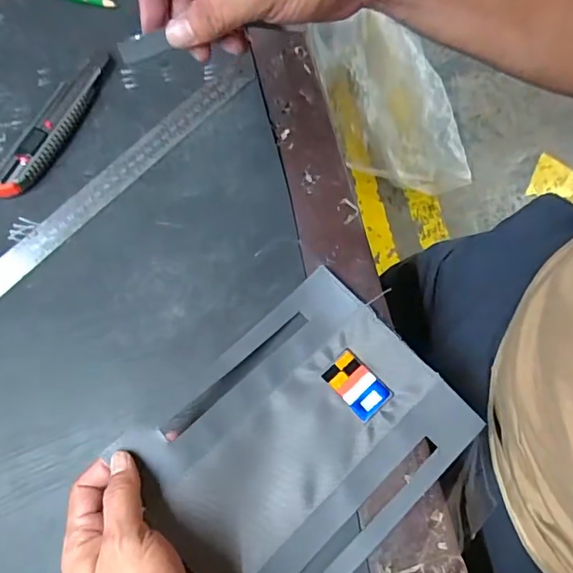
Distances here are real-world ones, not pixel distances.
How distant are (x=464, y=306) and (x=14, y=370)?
409mm

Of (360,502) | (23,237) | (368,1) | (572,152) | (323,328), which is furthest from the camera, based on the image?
(572,152)

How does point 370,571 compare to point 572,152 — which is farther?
point 572,152

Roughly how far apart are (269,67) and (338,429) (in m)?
0.338

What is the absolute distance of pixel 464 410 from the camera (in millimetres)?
365

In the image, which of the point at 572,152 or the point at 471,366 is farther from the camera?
the point at 572,152

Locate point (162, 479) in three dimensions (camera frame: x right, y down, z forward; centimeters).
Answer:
(-8.2, 12.8, 32.2)

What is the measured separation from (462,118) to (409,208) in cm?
31.1

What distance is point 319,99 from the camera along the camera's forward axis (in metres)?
0.470

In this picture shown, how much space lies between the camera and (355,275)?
0.409 metres

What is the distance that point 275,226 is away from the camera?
418 mm

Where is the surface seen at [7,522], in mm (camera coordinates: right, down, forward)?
(-202, 171, 352)

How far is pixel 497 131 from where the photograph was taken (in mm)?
1376

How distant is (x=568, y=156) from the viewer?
1348 mm

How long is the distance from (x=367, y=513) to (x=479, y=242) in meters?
0.317

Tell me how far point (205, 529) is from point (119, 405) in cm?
11.7

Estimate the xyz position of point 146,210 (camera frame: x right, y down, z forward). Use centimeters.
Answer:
(-12.1, -6.5, 43.5)

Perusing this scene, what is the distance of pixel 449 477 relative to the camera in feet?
1.163

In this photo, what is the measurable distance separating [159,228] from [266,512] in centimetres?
24.4

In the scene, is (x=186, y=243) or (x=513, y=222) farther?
(x=513, y=222)

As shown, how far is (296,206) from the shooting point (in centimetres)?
43.0

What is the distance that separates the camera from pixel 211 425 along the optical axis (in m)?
0.346

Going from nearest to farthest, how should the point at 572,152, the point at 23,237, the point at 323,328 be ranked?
the point at 323,328, the point at 23,237, the point at 572,152
